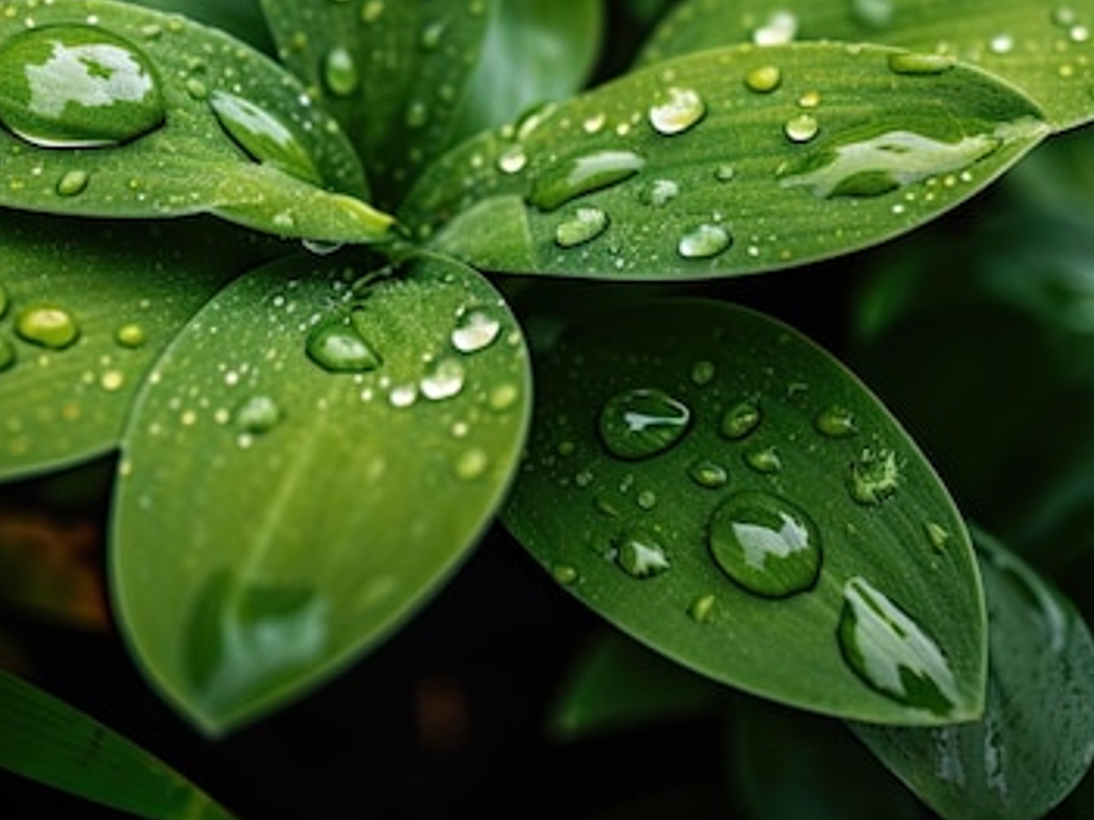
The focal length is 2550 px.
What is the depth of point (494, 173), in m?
0.22
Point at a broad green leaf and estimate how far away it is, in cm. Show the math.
Pixel: (727, 163)
Endpoints: (403, 213), (1039, 113)
Apparent size = √((1039 − 403)² + (213 − 113)²) = 644 px
Physical size ≈ 5.1 cm
Distance from the camera = focal length × physical size ÷ apparent size = 2550 × 5.1 ÷ 644 = 20.2 cm
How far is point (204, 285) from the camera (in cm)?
20.7
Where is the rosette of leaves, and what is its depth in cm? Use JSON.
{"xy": [425, 241], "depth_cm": 21.7}
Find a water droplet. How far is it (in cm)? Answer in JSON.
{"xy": [73, 88], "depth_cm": 20.3}
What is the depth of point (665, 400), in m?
0.21
